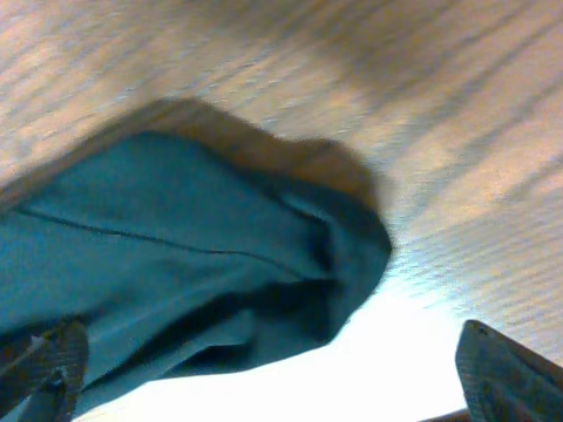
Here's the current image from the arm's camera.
Given 4 cm, is point (62, 356) nearer the camera than that? Answer yes or no. No.
Give me the range from the camera to point (189, 356). Give it in cm. Approx. 16.9 cm.
How far away from the viewer does point (431, 242) sit? Give it in cm. Approx. 15.5 cm.
